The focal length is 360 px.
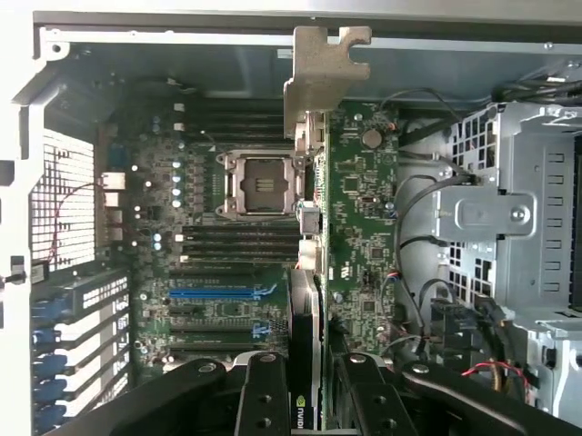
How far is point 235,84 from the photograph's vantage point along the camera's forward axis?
0.346 metres

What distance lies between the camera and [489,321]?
0.305 metres

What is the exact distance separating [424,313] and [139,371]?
316mm

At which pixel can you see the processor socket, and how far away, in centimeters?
(259, 185), 38.1 centimeters

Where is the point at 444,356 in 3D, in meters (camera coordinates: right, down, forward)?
(0.138, 0.121, 0.320)

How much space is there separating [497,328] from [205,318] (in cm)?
28.3

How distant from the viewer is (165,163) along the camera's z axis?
1.245 feet

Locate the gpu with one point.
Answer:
(311, 290)

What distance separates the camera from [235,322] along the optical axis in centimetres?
38.7

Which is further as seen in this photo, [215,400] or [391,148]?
[391,148]

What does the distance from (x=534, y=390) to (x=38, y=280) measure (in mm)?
407

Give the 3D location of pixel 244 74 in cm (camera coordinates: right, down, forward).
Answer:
(-4.1, -13.2, 31.9)

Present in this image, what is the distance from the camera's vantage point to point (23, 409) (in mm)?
235

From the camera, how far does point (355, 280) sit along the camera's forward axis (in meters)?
0.389

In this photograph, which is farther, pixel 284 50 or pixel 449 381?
pixel 284 50

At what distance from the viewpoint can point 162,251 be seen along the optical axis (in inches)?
15.08

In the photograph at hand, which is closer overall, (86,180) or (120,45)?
(120,45)

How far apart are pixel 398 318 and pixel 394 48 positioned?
278 mm

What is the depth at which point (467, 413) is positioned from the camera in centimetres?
8.5
